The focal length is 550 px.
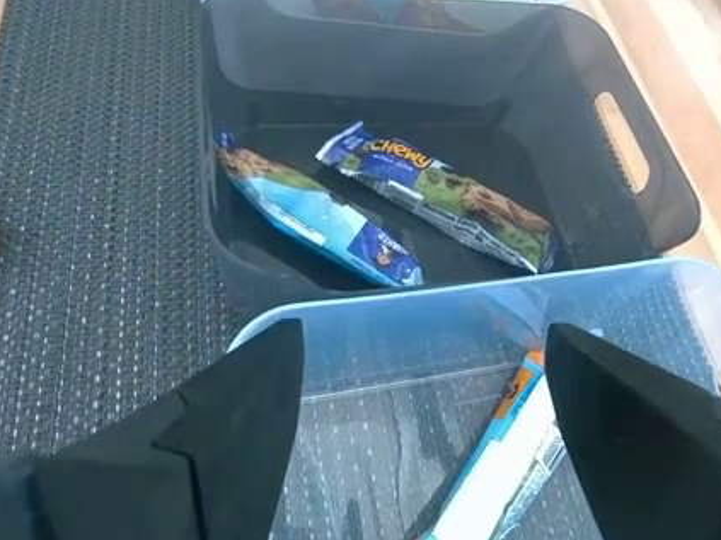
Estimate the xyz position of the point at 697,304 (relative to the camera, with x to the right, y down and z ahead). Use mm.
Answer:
(135, 14, 215)

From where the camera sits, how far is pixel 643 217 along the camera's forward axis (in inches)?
9.87

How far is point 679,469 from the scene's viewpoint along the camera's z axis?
0.067 meters

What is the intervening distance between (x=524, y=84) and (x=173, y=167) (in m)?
0.201

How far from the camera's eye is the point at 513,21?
0.278 metres

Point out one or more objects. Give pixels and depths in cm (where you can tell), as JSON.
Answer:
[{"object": "black tray", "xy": [633, 186]}, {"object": "silver bar", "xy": [488, 465], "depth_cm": 21.5}]

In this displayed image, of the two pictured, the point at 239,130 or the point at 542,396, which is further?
the point at 239,130

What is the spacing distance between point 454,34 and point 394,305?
0.172 m

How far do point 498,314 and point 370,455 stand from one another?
0.262 feet

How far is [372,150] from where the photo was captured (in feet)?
0.944

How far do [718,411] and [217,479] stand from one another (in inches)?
2.46

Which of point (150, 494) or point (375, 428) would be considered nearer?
point (150, 494)

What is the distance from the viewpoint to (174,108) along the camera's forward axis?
0.301 m

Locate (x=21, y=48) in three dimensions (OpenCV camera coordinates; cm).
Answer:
(-18.5, -12.1, 30.2)

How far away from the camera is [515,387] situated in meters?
0.243

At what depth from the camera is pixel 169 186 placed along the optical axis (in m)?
0.277

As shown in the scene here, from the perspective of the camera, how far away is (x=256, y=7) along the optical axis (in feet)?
0.824

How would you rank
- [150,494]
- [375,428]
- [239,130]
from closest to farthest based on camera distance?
[150,494] < [375,428] < [239,130]
